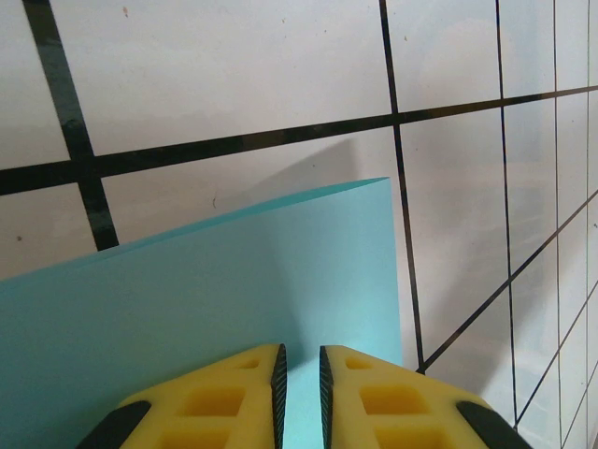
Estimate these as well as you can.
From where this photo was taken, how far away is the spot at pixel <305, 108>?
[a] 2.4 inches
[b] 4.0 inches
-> b
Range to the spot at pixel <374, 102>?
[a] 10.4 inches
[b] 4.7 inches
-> b
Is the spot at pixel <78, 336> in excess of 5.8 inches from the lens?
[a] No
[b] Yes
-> a
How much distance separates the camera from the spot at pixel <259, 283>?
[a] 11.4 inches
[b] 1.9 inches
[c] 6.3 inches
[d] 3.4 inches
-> d
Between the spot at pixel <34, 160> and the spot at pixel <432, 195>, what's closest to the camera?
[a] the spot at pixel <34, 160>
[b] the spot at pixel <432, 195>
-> a
